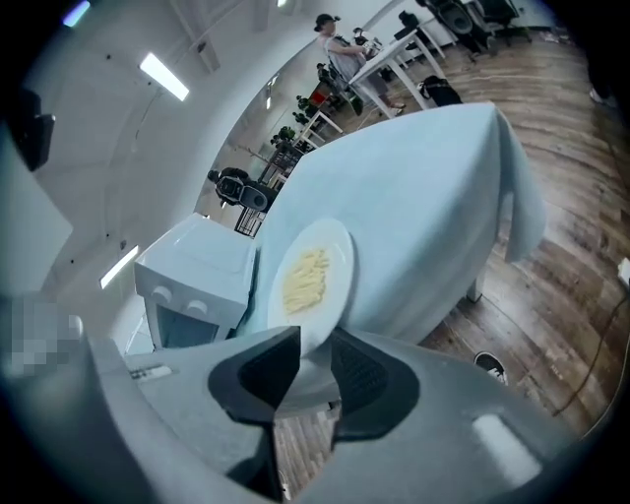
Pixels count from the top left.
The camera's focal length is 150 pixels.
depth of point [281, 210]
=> 49.0 cm.
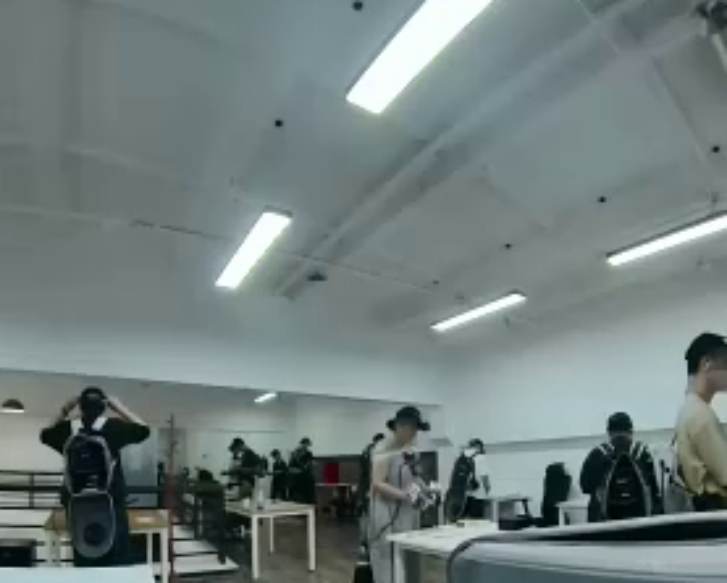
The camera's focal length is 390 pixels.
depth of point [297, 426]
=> 585.0 cm.
